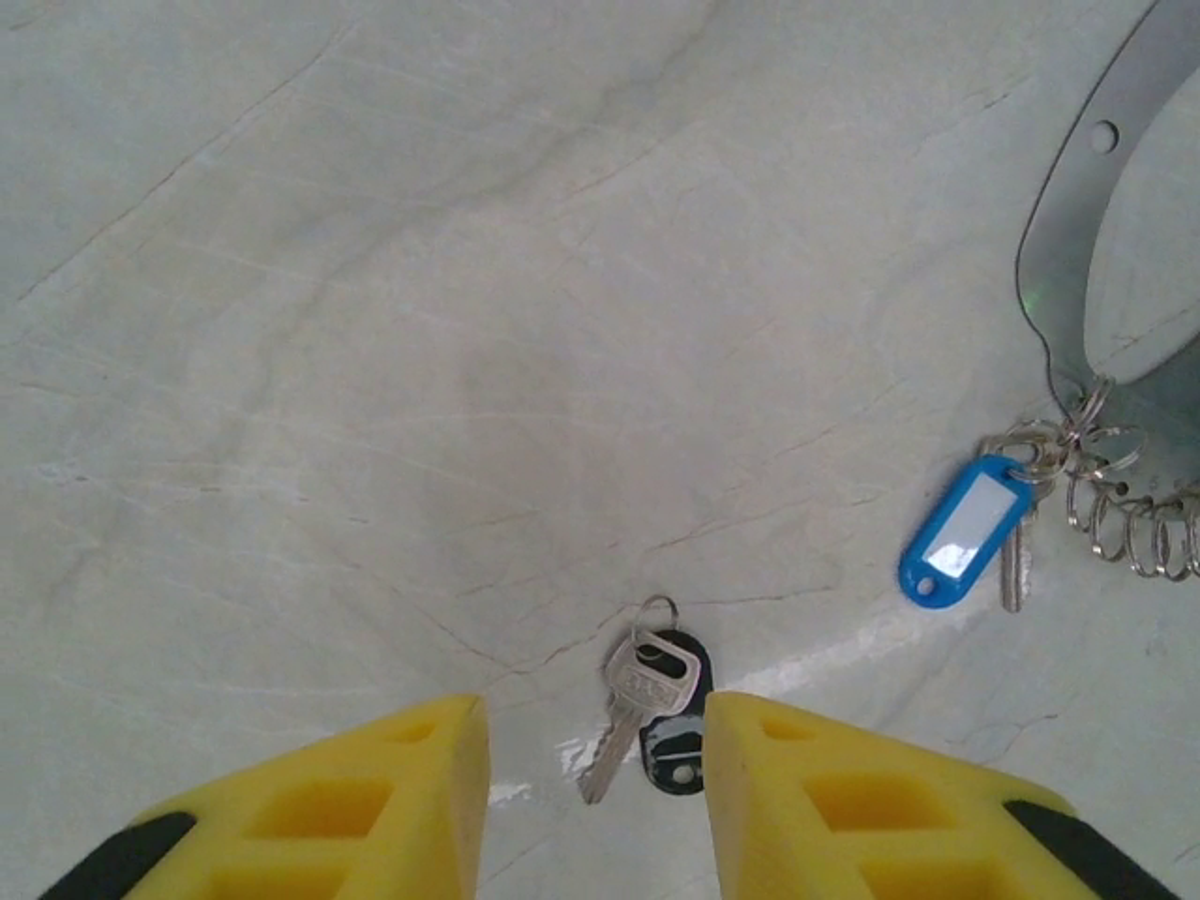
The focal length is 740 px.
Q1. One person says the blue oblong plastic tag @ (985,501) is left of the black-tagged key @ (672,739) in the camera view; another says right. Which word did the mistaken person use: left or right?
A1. left

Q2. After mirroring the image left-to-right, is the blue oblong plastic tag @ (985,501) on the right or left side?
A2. left

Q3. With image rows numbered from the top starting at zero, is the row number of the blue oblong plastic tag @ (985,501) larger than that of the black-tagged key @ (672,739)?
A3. no

